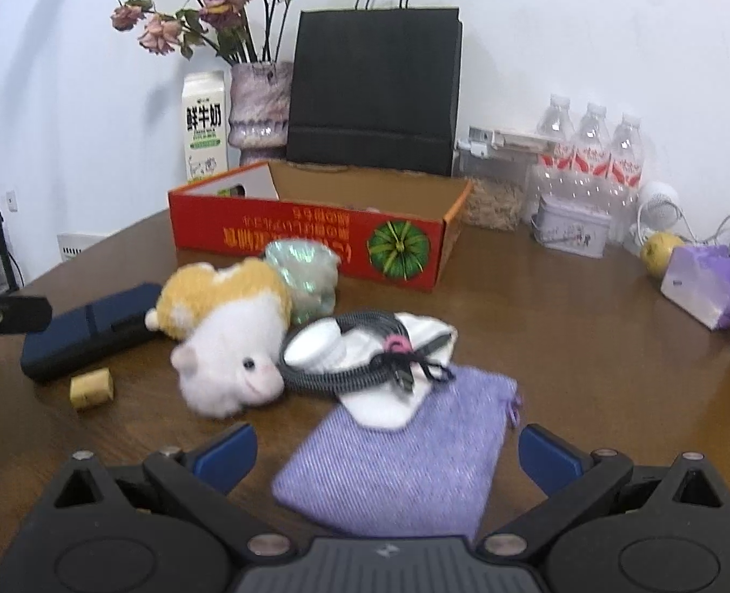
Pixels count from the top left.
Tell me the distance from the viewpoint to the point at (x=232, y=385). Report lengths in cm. Approximately 20.4 cm
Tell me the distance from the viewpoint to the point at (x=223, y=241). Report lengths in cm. Approximately 42.7 cm
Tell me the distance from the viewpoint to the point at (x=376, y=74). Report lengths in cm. Approximately 51.7 cm
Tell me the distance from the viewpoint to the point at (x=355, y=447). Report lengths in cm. Approximately 20.0 cm
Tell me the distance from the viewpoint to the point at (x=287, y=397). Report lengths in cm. Approximately 23.7 cm
